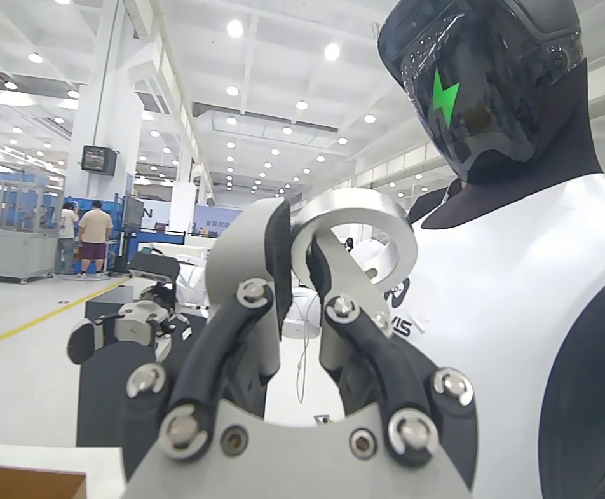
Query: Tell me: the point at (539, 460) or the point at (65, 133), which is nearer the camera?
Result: the point at (539, 460)
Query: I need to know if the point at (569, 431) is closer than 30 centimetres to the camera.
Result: yes
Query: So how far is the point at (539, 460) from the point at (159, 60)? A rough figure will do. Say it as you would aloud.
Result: six hundred seventy-eight centimetres
